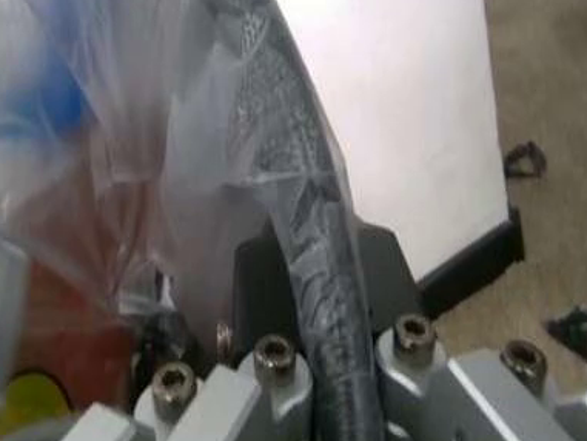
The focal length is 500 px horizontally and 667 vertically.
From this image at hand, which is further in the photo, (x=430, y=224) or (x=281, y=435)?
(x=430, y=224)

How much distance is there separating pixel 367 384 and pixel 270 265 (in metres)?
0.029

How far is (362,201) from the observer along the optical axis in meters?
0.538

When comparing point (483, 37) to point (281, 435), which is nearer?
point (281, 435)

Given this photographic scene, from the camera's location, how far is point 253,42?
0.102 meters

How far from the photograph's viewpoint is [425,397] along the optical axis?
9.1cm

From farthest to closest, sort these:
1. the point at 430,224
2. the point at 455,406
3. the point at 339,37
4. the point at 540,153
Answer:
the point at 540,153
the point at 430,224
the point at 339,37
the point at 455,406

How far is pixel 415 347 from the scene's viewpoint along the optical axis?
3.74 inches

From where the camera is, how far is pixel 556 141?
2.429 feet

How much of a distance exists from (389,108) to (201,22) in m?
0.418

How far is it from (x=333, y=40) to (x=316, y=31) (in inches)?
0.73

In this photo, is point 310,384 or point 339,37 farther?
point 339,37

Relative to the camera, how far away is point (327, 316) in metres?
0.096

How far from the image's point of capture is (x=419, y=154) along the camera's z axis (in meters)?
0.539

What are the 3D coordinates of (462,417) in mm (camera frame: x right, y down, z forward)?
(27, 23, 82)

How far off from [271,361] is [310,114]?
0.123 ft

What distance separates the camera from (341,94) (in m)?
0.486

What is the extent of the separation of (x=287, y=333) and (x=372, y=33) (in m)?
0.410

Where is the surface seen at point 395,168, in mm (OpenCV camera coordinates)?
(104, -40, 534)

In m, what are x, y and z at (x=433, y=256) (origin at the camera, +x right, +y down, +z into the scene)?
(0.159, 0.031, 0.594)

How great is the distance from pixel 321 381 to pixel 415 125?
45.4cm

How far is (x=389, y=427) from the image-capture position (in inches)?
3.80

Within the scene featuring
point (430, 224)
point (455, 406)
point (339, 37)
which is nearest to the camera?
point (455, 406)
